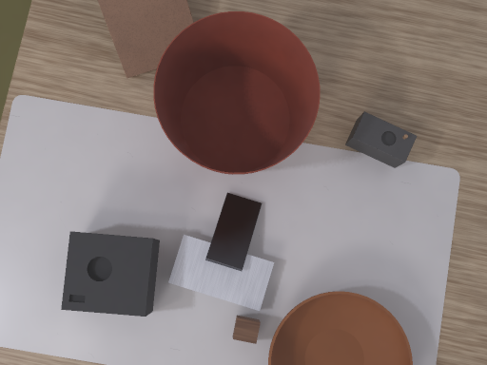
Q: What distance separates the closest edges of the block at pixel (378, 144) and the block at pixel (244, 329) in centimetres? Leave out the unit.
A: 25.3
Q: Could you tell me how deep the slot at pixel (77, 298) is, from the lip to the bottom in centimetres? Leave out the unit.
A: 0.5
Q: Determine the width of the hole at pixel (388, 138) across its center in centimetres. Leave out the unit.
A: 1.8
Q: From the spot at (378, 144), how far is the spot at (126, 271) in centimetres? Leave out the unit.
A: 34.1
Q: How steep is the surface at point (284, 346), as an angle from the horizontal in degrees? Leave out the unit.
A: 34
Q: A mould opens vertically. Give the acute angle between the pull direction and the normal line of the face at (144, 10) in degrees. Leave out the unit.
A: 39
